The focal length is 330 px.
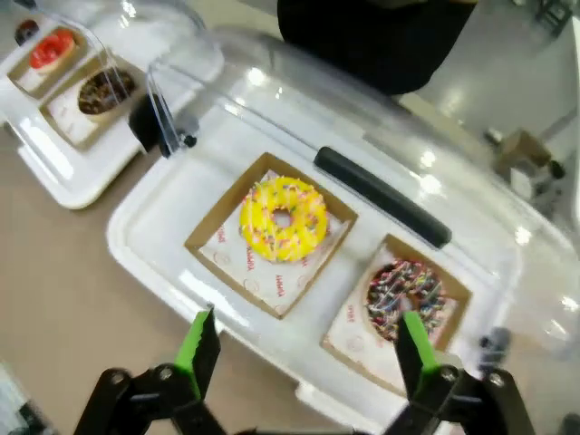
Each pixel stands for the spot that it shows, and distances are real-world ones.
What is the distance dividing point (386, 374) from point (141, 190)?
0.344 meters

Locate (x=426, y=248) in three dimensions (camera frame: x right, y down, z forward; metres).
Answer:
(0.161, 0.028, 0.368)

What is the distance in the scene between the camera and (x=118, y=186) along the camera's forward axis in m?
0.376

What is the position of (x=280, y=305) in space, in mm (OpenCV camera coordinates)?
(-11, 85, 339)

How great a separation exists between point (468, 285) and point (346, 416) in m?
0.208

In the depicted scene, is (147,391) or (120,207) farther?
(120,207)

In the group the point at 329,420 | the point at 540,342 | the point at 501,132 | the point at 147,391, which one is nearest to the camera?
the point at 147,391

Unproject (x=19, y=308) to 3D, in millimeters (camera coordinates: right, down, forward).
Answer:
(-361, 111, 319)

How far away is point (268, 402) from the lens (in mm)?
321

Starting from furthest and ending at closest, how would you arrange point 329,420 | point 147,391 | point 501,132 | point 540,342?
point 501,132 → point 540,342 → point 329,420 → point 147,391

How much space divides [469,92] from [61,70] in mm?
1979

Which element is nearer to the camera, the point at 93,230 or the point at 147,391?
the point at 147,391

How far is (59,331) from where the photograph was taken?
1.046 feet

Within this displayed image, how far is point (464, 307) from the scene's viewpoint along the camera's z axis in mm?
333

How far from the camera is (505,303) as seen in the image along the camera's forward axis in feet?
1.134

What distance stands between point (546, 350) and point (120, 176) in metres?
0.641

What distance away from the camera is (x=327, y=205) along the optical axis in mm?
364

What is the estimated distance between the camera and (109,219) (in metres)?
0.364

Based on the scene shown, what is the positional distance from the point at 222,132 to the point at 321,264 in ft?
0.670

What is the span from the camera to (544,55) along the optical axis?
1.867 m

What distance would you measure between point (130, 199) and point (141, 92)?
0.510 ft

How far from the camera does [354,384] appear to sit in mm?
321
